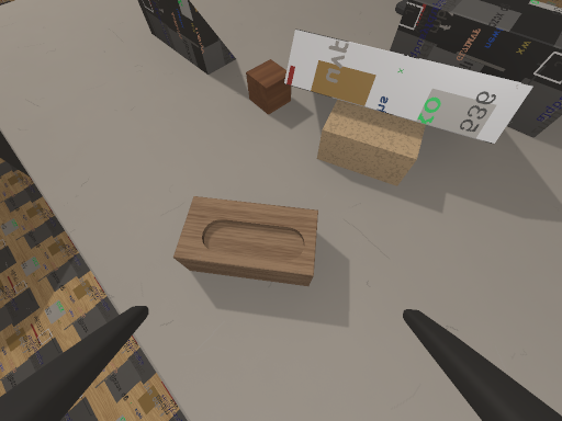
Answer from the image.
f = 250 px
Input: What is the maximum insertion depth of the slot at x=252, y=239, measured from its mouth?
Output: ~0.5 centimetres
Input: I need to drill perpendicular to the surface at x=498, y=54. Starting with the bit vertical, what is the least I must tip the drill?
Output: ~90°
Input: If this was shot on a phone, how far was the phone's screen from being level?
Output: ~28°
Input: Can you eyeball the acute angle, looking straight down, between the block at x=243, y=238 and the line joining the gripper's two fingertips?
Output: ~7°
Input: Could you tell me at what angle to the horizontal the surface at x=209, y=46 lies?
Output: ~90°
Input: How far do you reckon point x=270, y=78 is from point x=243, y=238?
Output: ~15.4 centimetres
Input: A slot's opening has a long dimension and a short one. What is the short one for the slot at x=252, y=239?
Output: ~2.1 centimetres
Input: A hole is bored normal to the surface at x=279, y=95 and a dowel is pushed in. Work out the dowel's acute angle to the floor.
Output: ~0°
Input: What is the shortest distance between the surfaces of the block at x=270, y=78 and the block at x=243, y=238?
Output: ~11.6 centimetres
